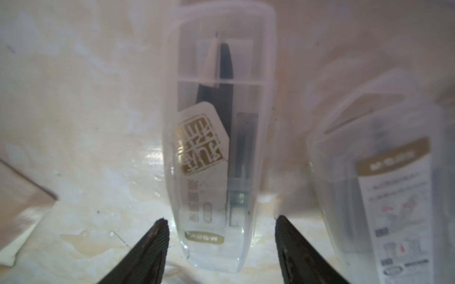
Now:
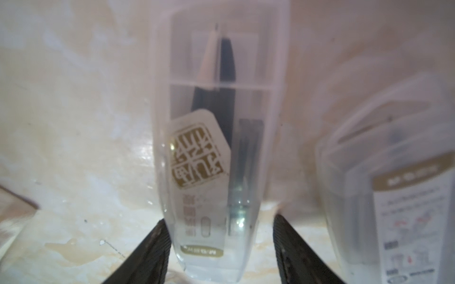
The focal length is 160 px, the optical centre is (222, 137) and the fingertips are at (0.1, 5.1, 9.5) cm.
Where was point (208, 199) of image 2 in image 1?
[210, 184]
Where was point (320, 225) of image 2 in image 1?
[317, 219]
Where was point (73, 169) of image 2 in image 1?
[90, 162]
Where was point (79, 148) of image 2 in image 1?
[97, 142]
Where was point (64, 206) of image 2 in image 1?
[80, 197]
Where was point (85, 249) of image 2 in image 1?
[96, 241]
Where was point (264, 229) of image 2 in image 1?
[264, 222]
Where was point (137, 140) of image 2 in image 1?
[148, 135]
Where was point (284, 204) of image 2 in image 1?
[282, 197]
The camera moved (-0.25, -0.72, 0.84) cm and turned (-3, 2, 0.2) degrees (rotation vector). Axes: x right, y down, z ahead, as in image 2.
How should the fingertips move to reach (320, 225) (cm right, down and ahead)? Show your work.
Same point in image 1: (317, 219)
Lens distortion: small
Corrected for the turn = (317, 219) rotated by (3, -2, -0.2) degrees = (308, 207)
Parallax in y = 207 - 225 = -18 px
Pixels from centre = 207 - 137 = 70 px
Depth = (focal length * move down - pixels from centre * move ahead) / parallax = (160 * (-0.72) - 70 * 0.84) / (-18) = (-115.2 - 58.8) / (-18) = -174 / (-18) = 9.7 cm
Right of the camera: about 5.9 cm
Down from the camera: about 5.0 cm
Offset = (right, down, depth) - fingertips = (5.9, 5.0, 9.7) - (0.1, 5.1, 9.5) = (5.8, -0.1, 0.2) cm
Between the fingers? no
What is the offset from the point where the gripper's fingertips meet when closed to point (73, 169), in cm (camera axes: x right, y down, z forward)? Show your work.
Same point in image 1: (90, 162)
Lens distortion: small
Corrected for the turn = (90, 162) rotated by (3, -2, -0.2) degrees = (81, 155)
Parallax in y = 155 - 169 = -14 px
Pixels from centre = 155 - 137 = 18 px
Depth = (focal length * move down - pixels from centre * move ahead) / parallax = (160 * (-0.72) - 18 * 0.84) / (-14) = (-115.2 - 15.12) / (-14) = -130.32 / (-14) = 9.3 cm
Right of the camera: about -8.7 cm
Down from the camera: about 1.7 cm
Offset = (right, down, depth) - fingertips = (-8.7, 1.7, 9.3) - (0.1, 5.1, 9.5) = (-8.8, -3.4, -0.2) cm
Between the fingers? no
